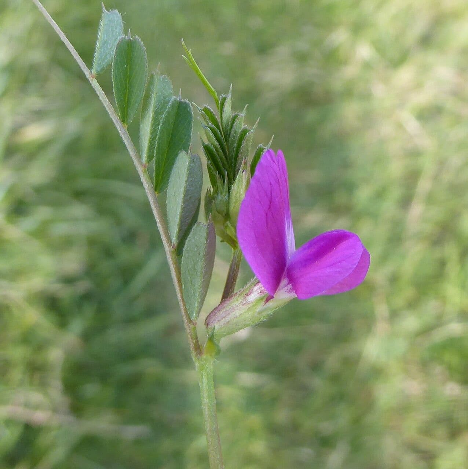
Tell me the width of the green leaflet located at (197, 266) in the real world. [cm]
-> 0.4cm.
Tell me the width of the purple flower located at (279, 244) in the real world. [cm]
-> 1.7cm.
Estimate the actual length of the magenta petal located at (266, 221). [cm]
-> 1.7cm.
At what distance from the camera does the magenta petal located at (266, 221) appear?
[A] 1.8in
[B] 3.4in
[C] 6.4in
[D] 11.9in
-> [B]
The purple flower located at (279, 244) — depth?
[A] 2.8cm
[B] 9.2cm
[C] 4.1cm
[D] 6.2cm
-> [B]
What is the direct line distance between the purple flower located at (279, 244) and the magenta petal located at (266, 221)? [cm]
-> 0.6cm.
